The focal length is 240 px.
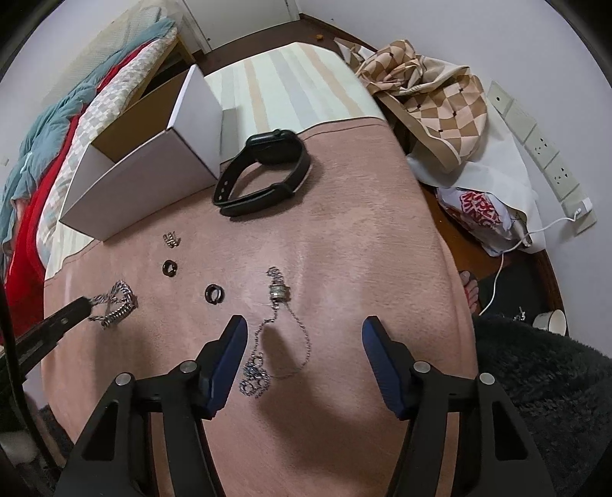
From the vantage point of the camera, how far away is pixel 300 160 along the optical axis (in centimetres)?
14.3

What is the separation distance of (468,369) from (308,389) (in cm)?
10.2

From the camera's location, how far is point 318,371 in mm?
123

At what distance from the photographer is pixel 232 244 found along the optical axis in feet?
0.519

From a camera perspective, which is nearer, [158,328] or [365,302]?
[365,302]

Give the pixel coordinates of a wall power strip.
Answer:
(551, 161)

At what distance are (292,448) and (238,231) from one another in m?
0.150

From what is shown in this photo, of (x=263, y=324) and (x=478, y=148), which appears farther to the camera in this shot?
(x=478, y=148)

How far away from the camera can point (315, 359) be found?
0.126m

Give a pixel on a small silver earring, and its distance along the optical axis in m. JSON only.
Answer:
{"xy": [171, 238], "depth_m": 0.173}

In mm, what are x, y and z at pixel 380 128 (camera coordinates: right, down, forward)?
(63, -109, 168)

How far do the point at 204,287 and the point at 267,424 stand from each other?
0.101 m

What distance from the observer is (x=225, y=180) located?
6.28 inches

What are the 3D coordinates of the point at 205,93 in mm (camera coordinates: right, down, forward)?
(-95, -158, 169)

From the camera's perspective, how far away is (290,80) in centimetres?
20.7

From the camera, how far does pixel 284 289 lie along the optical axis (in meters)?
0.141

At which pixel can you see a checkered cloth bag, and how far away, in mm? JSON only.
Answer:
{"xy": [432, 96], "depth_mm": 437}

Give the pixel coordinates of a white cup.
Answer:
(551,319)

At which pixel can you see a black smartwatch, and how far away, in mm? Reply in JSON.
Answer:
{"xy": [264, 172], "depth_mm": 171}

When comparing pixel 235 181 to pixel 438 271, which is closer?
pixel 438 271

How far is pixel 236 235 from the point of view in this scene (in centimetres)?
16.0

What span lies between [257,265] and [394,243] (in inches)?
3.43

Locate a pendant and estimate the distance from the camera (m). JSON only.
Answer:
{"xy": [279, 293], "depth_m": 0.140}
